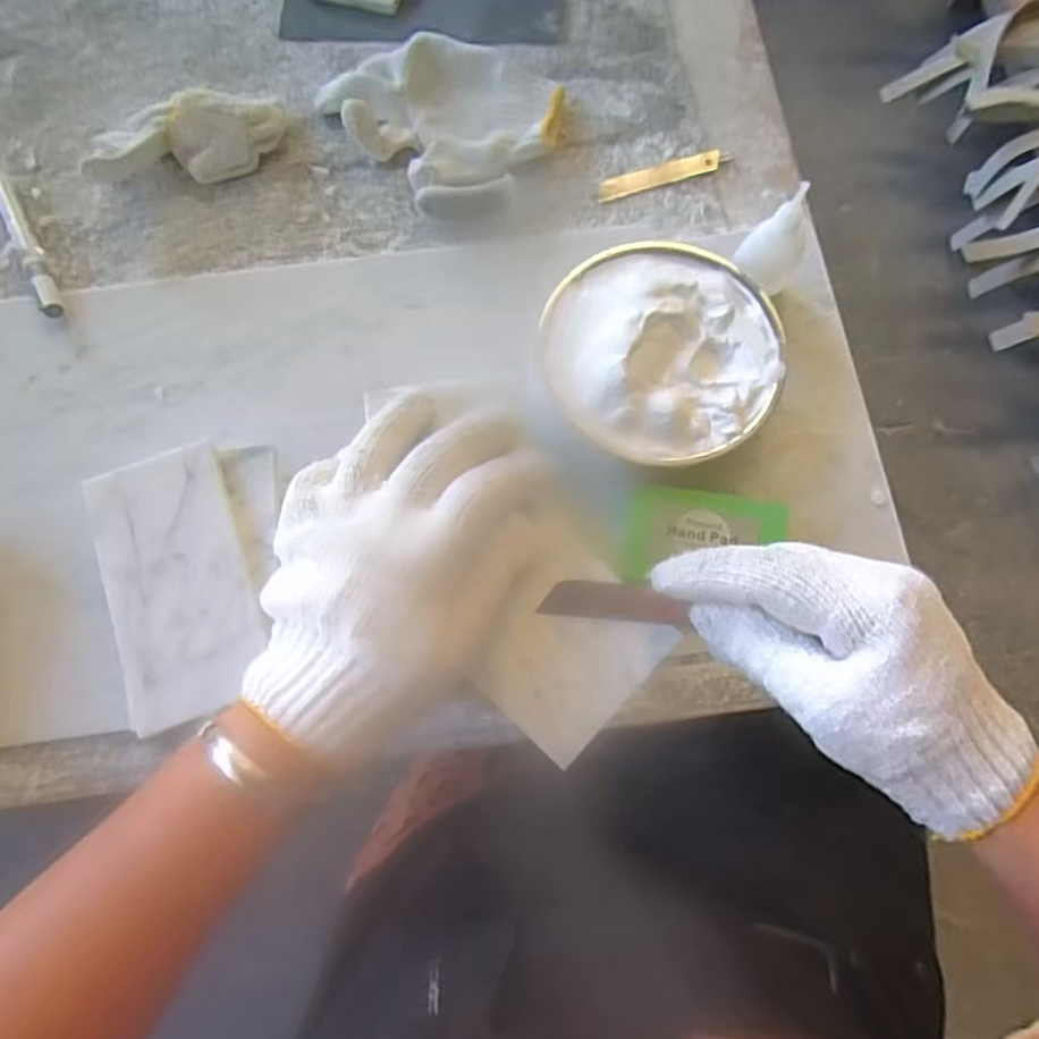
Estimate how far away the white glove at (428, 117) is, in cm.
51.8
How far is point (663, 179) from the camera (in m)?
0.52
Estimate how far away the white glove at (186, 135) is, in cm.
50.5
